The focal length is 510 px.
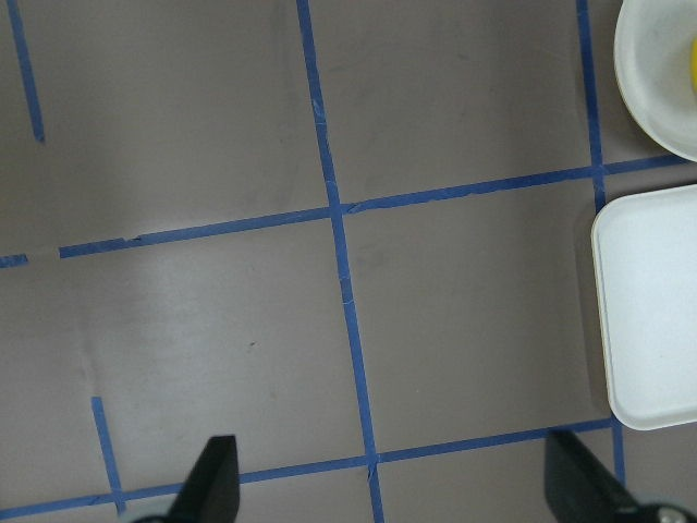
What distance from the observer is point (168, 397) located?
47.7cm

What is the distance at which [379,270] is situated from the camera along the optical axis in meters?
0.46

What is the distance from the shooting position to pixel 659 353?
0.48 metres

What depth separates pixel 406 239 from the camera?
1.503ft

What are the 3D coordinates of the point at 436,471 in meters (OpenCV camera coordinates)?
(0.084, 0.204, 0.495)

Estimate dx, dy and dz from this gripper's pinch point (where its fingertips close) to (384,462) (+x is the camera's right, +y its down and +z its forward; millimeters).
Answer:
(22, 136, 332)

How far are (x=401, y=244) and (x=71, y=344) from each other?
318 millimetres

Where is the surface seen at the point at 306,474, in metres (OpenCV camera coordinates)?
(-0.042, 0.206, 0.493)

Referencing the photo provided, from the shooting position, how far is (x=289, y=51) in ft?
1.41

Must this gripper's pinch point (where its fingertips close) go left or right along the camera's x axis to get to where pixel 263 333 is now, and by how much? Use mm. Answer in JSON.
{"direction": "left", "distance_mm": 93}

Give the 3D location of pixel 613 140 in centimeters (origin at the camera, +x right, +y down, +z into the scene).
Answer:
(23.4, -11.0, 44.8)

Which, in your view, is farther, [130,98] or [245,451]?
[245,451]

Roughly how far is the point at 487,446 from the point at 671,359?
193mm

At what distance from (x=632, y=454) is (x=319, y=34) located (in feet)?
1.62

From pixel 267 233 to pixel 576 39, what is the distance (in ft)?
1.04

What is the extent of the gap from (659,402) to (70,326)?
56.1 centimetres

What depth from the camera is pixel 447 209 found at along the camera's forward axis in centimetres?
45.5

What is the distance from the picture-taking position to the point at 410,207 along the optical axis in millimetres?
454

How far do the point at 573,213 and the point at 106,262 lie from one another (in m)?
0.42

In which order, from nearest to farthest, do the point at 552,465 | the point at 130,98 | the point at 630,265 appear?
the point at 552,465 < the point at 130,98 < the point at 630,265

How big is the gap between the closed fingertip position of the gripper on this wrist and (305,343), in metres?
0.32

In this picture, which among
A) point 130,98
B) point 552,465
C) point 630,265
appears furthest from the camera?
point 630,265

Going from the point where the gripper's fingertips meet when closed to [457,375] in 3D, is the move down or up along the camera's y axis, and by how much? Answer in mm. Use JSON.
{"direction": "down", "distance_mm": 49}

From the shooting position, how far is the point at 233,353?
472mm

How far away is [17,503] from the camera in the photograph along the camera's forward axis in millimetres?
488

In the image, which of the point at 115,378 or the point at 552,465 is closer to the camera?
the point at 552,465
